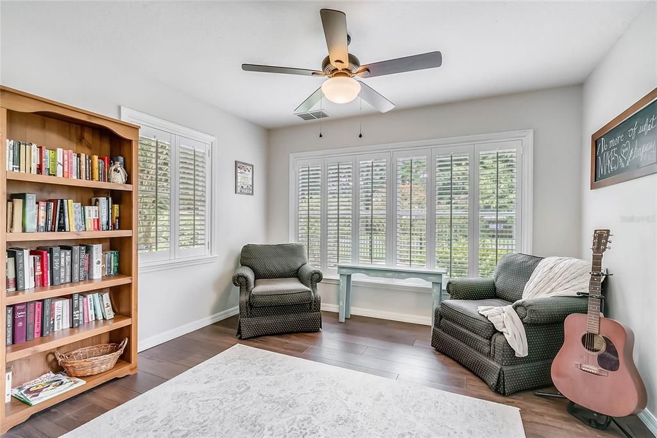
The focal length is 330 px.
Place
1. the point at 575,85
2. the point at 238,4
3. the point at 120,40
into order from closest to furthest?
the point at 238,4
the point at 120,40
the point at 575,85

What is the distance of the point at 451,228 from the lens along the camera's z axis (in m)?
3.74

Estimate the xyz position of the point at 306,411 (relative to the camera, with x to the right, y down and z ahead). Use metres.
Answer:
(-0.14, 1.24, 2.11)

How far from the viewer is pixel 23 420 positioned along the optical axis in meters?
1.97

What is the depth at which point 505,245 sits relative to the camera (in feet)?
11.5

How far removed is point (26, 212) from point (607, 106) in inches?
170

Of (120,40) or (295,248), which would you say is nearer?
(120,40)

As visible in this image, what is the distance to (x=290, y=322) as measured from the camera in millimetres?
3512

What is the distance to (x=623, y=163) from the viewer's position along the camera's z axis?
7.61 feet

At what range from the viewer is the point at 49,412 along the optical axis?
2092 millimetres

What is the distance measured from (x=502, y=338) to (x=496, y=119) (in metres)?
2.37

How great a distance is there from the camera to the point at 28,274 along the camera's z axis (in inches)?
85.0

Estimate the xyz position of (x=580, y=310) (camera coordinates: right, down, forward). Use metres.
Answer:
(1.84, 0.67, 2.38)

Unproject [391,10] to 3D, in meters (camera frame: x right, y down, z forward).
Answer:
(0.41, -1.34, 2.09)

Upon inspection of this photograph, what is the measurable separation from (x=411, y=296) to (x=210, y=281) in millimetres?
2438

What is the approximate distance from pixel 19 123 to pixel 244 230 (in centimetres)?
256

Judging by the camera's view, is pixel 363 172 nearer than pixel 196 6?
No

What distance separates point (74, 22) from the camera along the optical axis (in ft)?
7.46

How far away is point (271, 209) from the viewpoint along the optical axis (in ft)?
16.1

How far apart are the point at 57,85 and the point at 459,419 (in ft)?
12.1

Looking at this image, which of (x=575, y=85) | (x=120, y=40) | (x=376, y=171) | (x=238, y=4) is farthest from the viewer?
(x=376, y=171)

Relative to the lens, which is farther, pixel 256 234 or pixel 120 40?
pixel 256 234

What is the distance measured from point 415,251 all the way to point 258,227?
7.34ft
